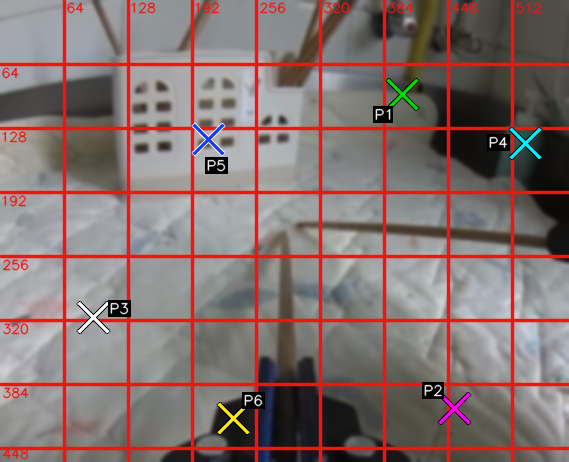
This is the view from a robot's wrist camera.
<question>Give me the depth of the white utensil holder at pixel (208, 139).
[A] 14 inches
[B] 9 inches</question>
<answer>A</answer>
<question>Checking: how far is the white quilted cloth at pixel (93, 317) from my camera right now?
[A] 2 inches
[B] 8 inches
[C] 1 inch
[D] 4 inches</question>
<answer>B</answer>
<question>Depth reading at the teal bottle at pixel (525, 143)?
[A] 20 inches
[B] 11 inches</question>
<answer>A</answer>
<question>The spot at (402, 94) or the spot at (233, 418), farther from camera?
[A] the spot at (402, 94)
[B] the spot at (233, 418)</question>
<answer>A</answer>
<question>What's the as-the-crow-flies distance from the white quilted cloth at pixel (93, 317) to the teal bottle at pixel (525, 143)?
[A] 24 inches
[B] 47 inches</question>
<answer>A</answer>
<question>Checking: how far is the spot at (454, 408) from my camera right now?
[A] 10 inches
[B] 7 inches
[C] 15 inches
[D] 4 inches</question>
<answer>B</answer>
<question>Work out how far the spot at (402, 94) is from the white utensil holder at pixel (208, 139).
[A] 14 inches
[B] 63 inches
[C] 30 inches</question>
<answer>A</answer>
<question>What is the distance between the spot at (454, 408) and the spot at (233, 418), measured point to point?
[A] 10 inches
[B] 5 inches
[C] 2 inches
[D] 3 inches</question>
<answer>B</answer>
